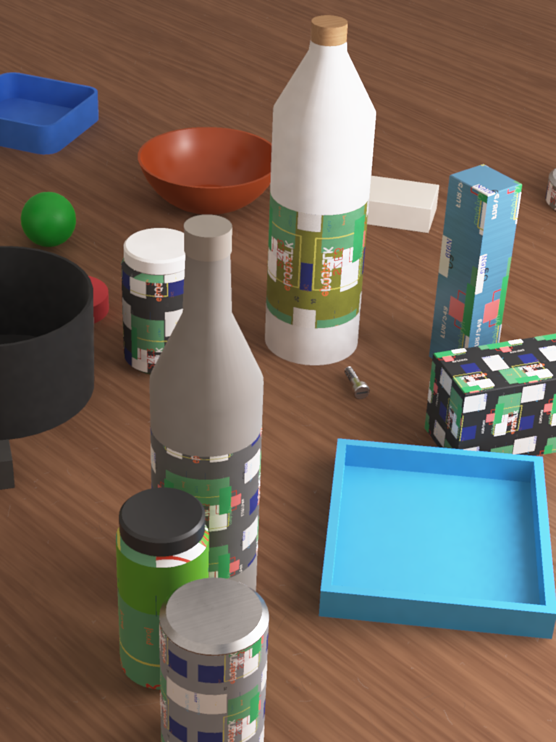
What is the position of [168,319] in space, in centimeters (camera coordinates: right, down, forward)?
(-9.6, -4.5, 122.8)

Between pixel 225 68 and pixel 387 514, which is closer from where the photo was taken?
pixel 387 514

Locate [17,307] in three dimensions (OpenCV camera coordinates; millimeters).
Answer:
(-241, -59, 1292)

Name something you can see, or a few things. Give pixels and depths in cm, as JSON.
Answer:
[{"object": "ball", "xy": [48, 219], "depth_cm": 142.1}, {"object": "tray", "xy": [439, 540], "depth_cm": 108.4}]

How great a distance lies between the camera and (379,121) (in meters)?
1.760

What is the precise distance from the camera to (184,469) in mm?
928

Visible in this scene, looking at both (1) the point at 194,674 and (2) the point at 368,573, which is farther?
(2) the point at 368,573

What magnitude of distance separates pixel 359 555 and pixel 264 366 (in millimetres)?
273

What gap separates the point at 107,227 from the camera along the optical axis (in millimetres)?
1499

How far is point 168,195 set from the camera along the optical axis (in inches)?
58.81

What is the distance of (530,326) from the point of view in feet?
4.463

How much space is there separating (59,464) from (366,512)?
25.7 centimetres

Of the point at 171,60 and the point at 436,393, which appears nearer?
the point at 436,393

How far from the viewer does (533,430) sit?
3.827 ft

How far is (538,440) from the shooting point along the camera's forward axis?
1.174 m

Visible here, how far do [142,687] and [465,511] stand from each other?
12.20 inches

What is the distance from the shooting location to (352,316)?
1281mm

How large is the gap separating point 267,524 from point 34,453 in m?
0.212
